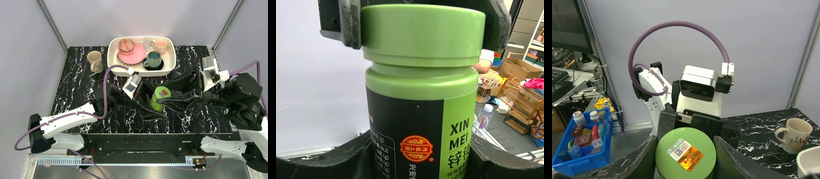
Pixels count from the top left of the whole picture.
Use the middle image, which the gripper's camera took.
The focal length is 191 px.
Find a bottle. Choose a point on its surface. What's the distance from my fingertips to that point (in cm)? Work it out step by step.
Where the fingertips would meet: at (420, 125), depth ~ 14.9 cm
Bottle: at (422, 118), depth ~ 7.0 cm
Ahead = object depth - fingertip depth = 7.0 - 14.9 = -7.9 cm
Right of the fingertips ~ 0.2 cm
Down from the fingertips ~ -1.3 cm
Straight-line distance = sqrt(ahead**2 + right**2 + down**2) = sqrt((-7.9)**2 + 0.2**2 + (-1.3)**2) = 8.0 cm
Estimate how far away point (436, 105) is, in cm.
6.8
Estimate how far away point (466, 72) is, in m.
0.073
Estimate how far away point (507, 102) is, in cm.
264.2
